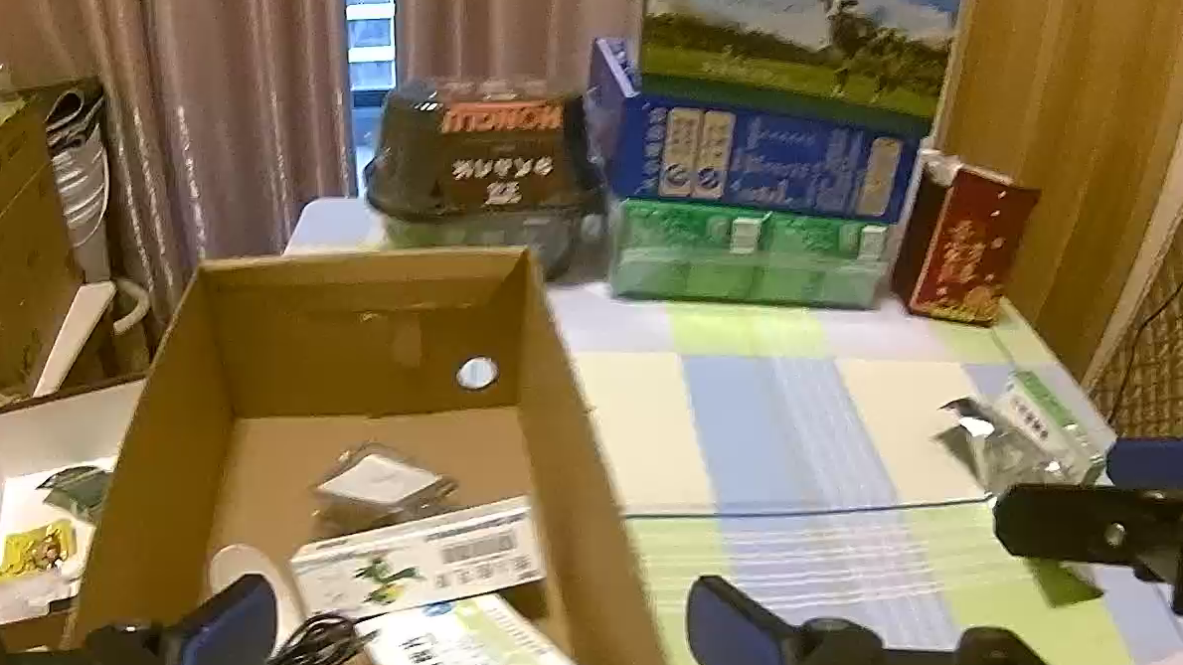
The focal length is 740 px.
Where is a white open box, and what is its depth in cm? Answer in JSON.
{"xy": [13, 510], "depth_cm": 77.5}
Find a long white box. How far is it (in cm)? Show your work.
Pixel: (421, 555)
Edges: (298, 590), (537, 537)
Apparent size = sqrt((537 - 298)**2 + (590 - 537)**2) = 245 px
Physical size ~ 12.5 cm
Depth = focal length * physical size / apparent size = 740 * 12.5 / 245 = 37.8 cm
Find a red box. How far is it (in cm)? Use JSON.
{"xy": [962, 251], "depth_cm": 59.1}
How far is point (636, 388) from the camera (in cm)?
56.0
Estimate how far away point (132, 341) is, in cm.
153.9
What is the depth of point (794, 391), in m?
0.564
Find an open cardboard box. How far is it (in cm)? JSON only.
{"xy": [580, 411], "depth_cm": 34.2}
